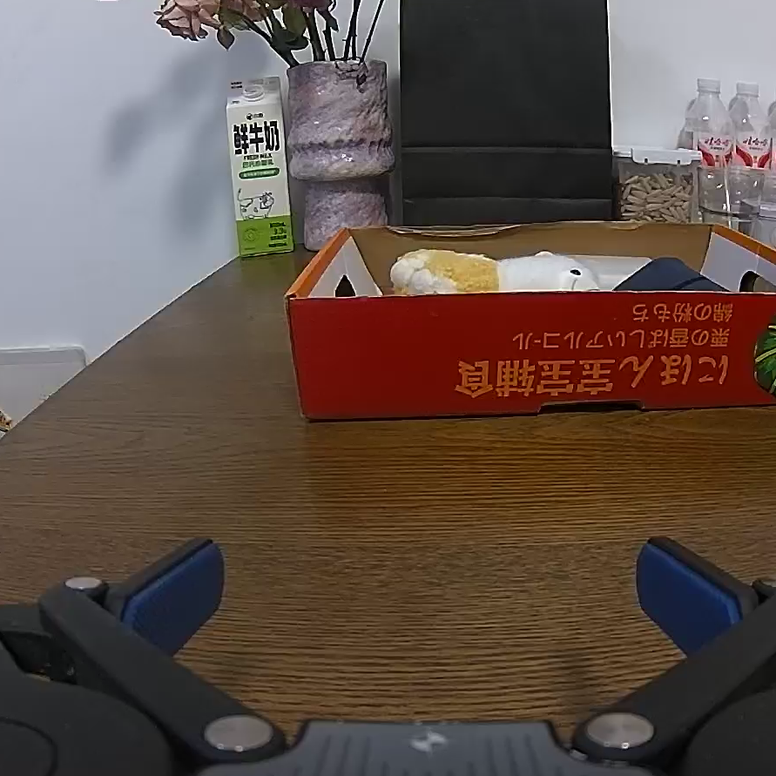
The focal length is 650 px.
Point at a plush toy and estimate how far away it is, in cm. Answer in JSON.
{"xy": [419, 273], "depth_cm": 37.9}
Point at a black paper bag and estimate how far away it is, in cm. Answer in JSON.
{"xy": [506, 77], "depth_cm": 71.3}
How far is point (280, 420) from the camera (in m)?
0.372
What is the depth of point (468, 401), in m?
0.355
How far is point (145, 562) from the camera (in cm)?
25.1
